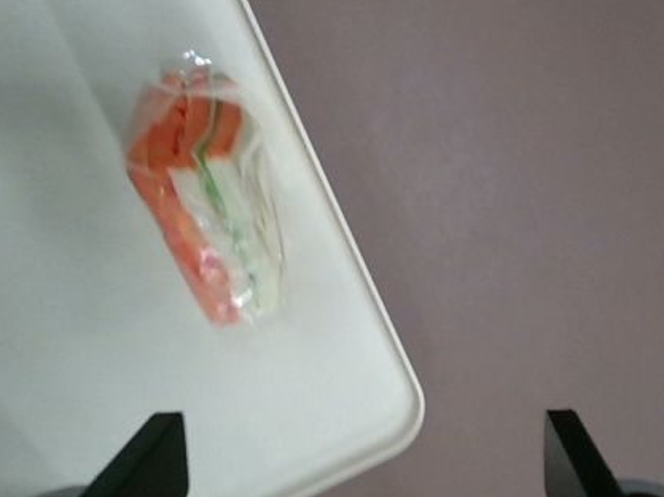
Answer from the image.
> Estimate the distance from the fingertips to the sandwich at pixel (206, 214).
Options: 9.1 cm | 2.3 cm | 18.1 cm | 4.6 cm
18.1 cm
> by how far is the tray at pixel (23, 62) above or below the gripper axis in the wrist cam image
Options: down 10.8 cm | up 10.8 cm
up 10.8 cm
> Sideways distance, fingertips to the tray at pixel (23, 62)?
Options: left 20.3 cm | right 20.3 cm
left 20.3 cm
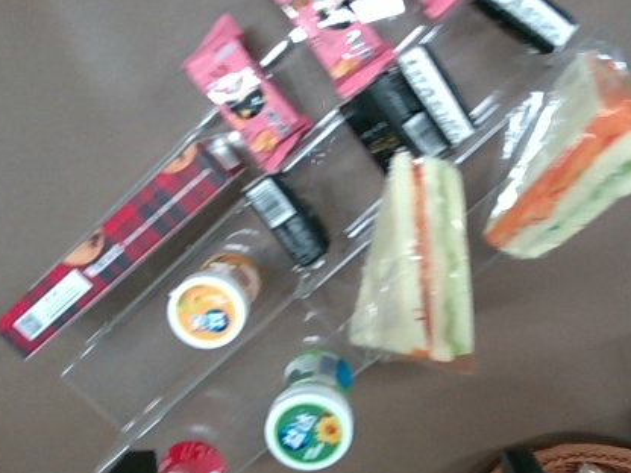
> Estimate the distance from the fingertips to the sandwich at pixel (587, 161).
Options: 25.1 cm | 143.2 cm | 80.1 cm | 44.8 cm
25.1 cm
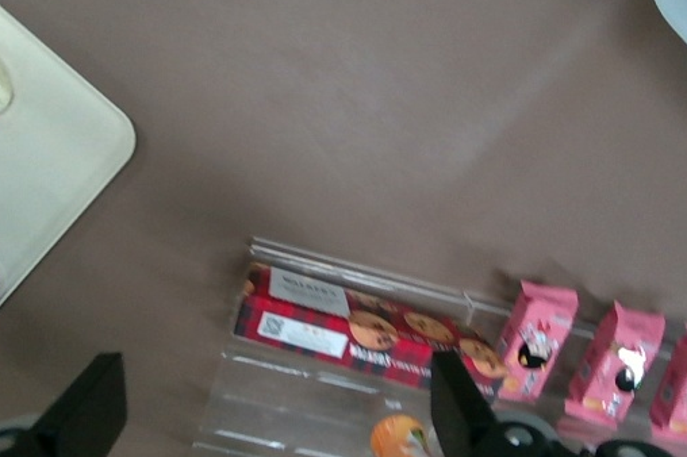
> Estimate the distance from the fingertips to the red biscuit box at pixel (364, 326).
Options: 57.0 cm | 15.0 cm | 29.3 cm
29.3 cm
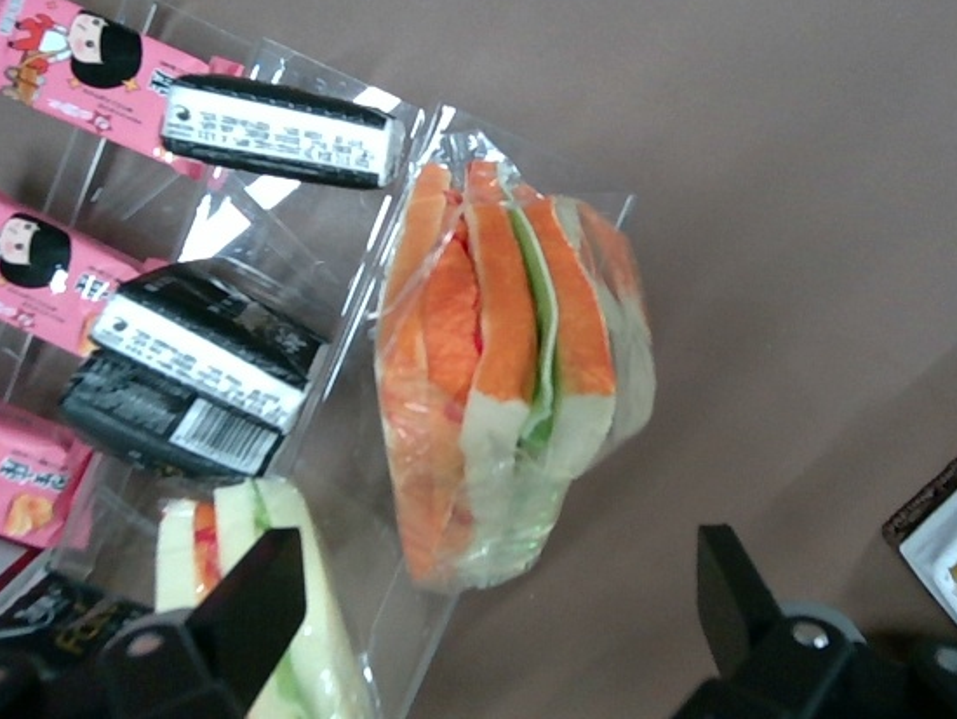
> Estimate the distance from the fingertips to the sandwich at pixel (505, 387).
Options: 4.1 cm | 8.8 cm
4.1 cm
